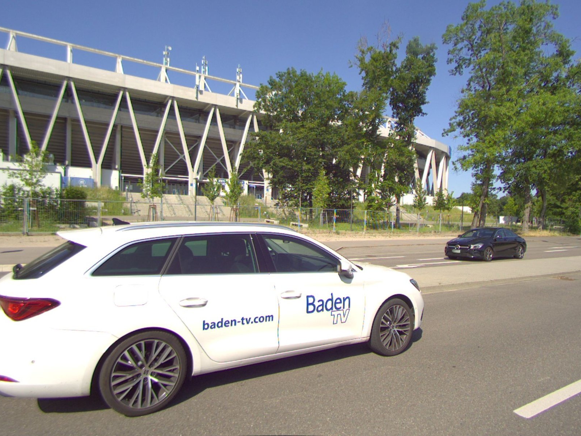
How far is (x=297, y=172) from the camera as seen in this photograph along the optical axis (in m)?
43.4

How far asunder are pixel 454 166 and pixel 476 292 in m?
32.8

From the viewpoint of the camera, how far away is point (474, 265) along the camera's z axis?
10999mm

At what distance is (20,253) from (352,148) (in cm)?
3606

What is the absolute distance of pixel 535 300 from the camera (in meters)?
6.88

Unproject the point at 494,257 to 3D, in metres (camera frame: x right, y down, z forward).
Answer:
(7.98, 1.47, 14.19)

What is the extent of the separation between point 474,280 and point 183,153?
208 ft

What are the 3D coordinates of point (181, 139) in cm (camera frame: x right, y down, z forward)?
(-1989, -1381, 6504)

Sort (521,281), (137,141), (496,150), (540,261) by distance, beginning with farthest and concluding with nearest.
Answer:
(137,141)
(496,150)
(540,261)
(521,281)

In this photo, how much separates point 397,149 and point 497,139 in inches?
407

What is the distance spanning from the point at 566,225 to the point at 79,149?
82.7 m

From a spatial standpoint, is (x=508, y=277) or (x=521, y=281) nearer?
(x=521, y=281)

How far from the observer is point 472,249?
620 inches

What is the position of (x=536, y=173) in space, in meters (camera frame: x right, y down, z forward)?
(26.50, -4.63, 39.21)

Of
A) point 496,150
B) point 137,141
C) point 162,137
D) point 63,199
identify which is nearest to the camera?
point 63,199

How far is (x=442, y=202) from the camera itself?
54.8 meters

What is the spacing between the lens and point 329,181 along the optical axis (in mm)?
45212

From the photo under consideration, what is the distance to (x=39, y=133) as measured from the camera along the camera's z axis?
6449 cm

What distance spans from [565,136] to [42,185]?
46.9 metres

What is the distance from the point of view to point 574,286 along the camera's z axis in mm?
8482

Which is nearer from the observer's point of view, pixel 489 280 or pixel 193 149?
pixel 489 280

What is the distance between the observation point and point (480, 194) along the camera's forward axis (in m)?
34.7

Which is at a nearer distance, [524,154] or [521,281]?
[521,281]
